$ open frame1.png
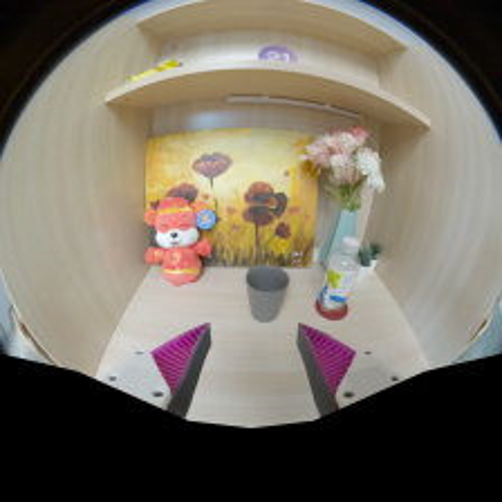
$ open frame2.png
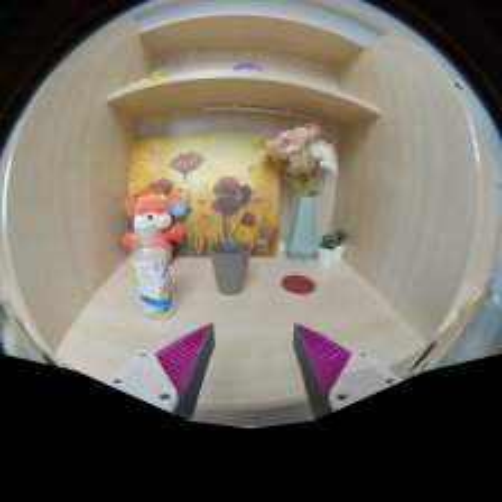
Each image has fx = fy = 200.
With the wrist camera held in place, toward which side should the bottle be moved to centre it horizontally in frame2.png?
right

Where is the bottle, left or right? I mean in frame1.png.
right

